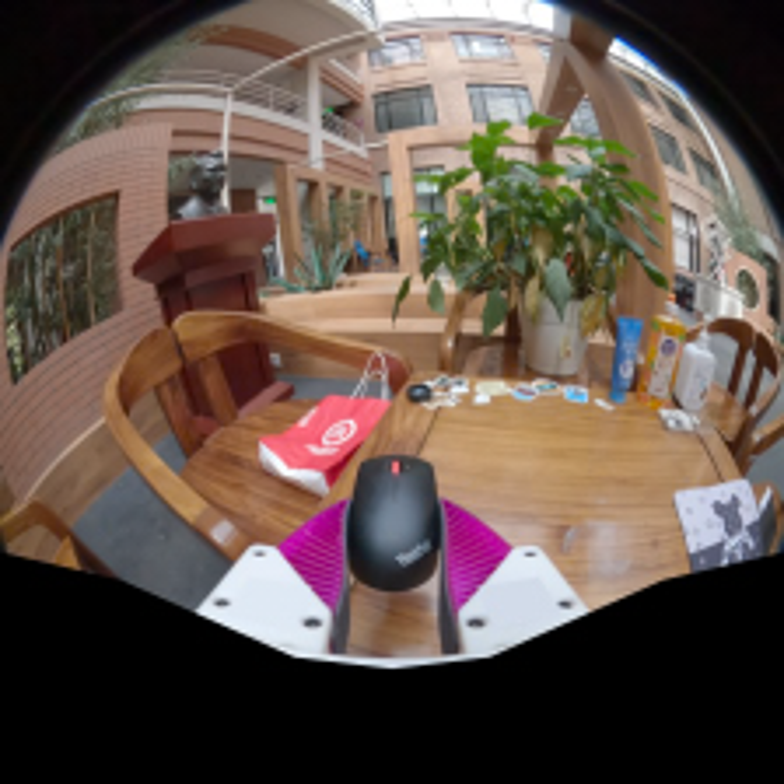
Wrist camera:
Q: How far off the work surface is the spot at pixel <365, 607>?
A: 0.000 meters.
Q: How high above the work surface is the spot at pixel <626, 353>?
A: 0.096 meters.
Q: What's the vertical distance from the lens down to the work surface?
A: 0.263 meters.
